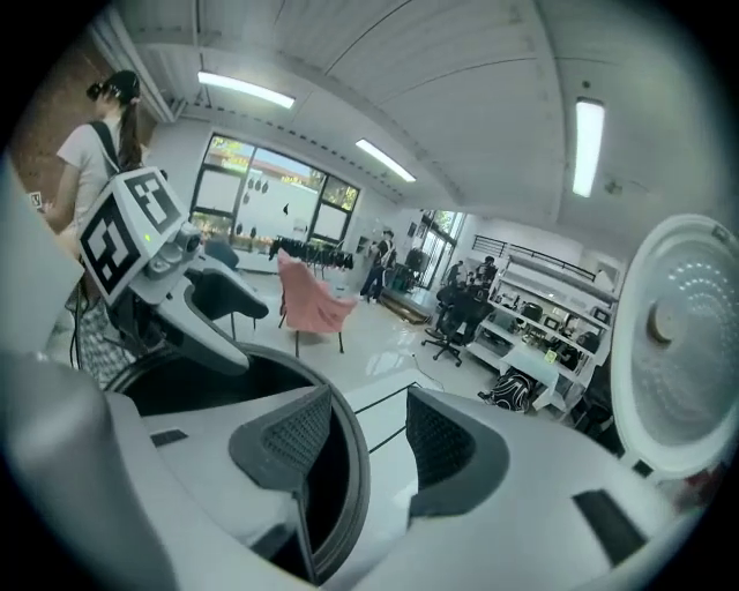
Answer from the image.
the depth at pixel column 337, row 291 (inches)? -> Along the camera's viewing axis, pixel column 337, row 291 is 126 inches out.
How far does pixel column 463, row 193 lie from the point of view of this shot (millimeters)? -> Looking through the camera, pixel column 463, row 193 is about 2890 millimeters away.
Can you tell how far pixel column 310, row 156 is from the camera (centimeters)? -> The camera sees pixel column 310, row 156 at a depth of 285 centimeters.
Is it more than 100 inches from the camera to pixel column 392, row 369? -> no
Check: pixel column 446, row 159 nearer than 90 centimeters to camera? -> no
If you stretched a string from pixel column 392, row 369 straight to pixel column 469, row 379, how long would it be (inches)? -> The estimated distance from pixel column 469, row 379 to pixel column 392, row 369 is 44 inches.
